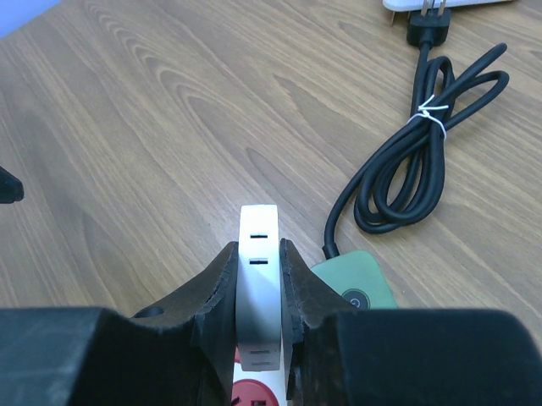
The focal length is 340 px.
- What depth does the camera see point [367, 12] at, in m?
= 0.342
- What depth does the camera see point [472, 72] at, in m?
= 0.232
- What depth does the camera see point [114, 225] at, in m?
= 0.285
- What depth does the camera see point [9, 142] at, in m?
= 0.357
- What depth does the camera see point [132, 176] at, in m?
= 0.304
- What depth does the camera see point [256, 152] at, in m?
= 0.290
